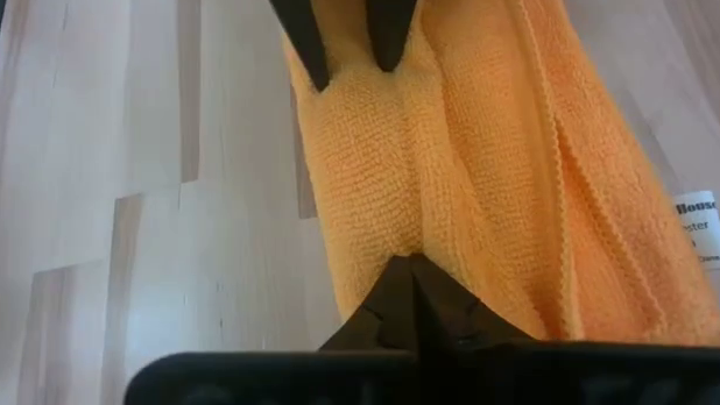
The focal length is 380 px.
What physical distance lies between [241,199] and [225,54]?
0.060 m

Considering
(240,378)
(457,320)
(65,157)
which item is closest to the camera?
(240,378)

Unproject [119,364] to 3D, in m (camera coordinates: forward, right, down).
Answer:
(0.126, -0.081, 0.055)

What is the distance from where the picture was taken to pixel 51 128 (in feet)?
0.520

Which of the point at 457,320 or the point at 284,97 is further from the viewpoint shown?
the point at 284,97

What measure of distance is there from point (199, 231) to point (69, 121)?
0.273ft

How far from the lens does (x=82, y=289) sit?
0.138 metres

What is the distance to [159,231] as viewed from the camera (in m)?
0.135

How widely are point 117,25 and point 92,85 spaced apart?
0.030m

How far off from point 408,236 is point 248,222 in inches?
2.28

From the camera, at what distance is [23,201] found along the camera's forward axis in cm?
15.2

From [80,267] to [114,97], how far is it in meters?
0.069

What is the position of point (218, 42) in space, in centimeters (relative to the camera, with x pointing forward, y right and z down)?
(14.9, -5.6, -6.3)

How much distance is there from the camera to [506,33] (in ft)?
0.416

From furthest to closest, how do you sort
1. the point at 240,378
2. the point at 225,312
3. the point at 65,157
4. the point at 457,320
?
the point at 65,157, the point at 225,312, the point at 457,320, the point at 240,378

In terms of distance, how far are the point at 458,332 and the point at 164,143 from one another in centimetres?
12.8

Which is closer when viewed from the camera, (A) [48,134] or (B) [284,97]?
(B) [284,97]

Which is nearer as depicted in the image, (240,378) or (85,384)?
(240,378)

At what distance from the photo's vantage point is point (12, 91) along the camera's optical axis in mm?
169

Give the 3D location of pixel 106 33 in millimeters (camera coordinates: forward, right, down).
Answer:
(167, -112, -75)

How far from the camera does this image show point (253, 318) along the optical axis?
11.9 cm

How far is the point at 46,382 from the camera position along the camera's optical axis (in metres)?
0.131

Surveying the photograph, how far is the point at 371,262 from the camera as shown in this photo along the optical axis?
99 mm
